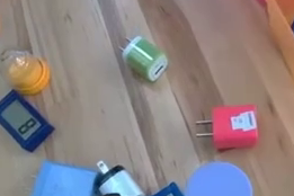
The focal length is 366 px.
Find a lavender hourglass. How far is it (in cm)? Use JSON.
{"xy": [219, 194], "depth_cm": 23.6}
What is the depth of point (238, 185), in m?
0.236
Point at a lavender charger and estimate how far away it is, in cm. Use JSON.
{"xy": [66, 188], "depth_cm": 32.6}
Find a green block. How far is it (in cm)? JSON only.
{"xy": [144, 59], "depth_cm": 35.6}
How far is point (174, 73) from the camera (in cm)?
38.0
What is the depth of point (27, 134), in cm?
36.5
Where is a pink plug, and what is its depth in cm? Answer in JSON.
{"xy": [233, 127], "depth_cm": 31.9}
